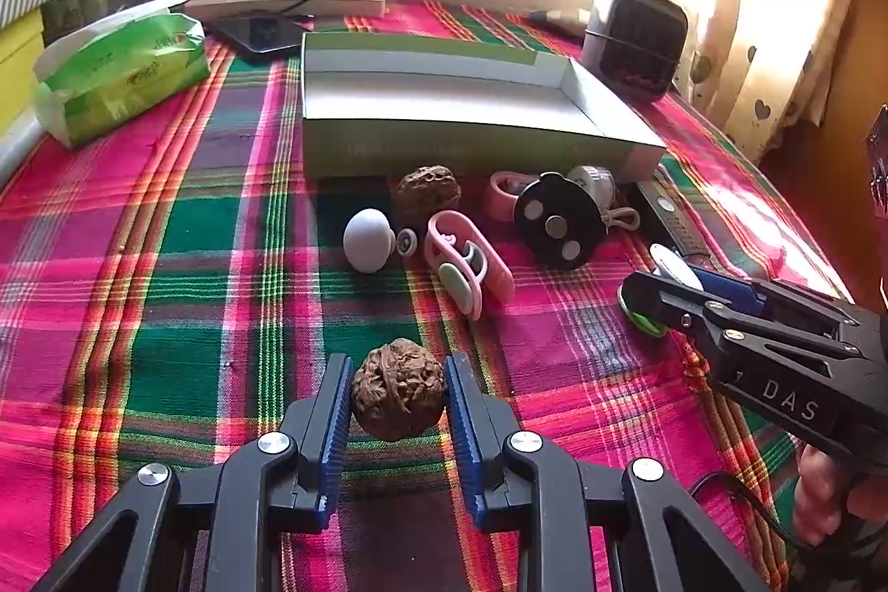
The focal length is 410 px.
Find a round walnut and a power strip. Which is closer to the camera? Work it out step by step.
Round walnut: at (399, 385), depth ≈ 10.0 cm
Power strip: at (351, 0), depth ≈ 41.0 cm
Compare the depths: 10.0 < 41.0
Answer: round walnut
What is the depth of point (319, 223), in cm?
18.5
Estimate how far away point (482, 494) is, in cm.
6.6
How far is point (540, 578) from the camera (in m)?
0.042
